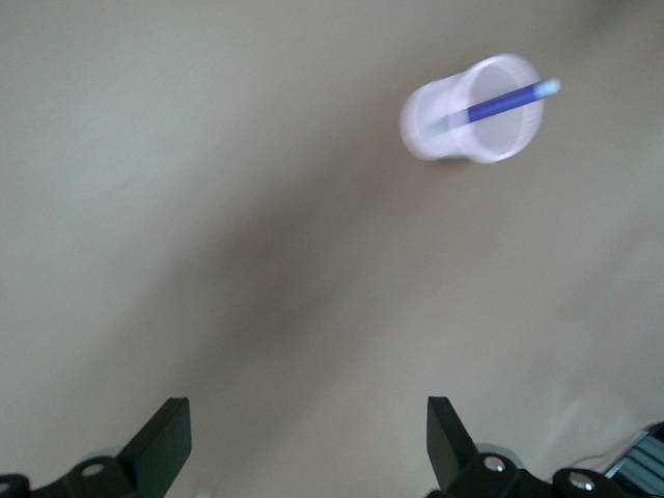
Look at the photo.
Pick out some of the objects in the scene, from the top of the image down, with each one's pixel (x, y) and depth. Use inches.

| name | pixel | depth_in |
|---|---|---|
| blue pen | [540, 90] | 12.9 |
| clear plastic cup | [499, 137] | 15.4 |

